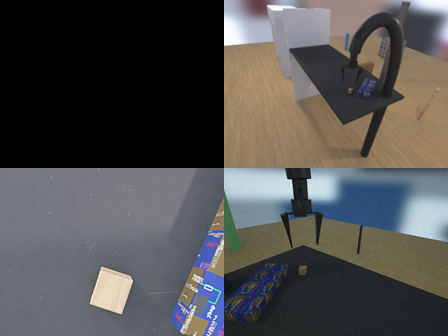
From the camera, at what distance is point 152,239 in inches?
9.45

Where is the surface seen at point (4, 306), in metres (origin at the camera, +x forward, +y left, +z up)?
(0.242, 0.096, -0.049)

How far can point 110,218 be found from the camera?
23.8cm

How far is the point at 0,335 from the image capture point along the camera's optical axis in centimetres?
24.3

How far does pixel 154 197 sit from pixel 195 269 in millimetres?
71

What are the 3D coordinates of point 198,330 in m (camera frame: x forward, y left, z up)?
(0.210, -0.066, -0.060)

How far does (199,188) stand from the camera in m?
0.238

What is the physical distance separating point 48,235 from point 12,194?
0.154 feet

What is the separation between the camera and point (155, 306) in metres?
0.244

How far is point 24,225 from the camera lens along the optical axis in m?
0.238

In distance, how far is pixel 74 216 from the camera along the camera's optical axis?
0.780 feet

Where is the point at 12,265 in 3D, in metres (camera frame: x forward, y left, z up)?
(0.240, 0.088, -0.012)

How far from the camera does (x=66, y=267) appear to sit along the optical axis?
24.0cm

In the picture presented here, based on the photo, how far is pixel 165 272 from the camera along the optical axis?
242 mm
